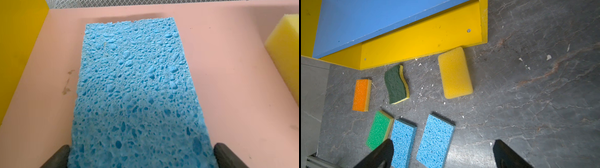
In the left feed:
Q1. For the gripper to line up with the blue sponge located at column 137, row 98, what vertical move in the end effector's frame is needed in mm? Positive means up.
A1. +23

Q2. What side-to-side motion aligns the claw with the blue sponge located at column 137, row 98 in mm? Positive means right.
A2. -3

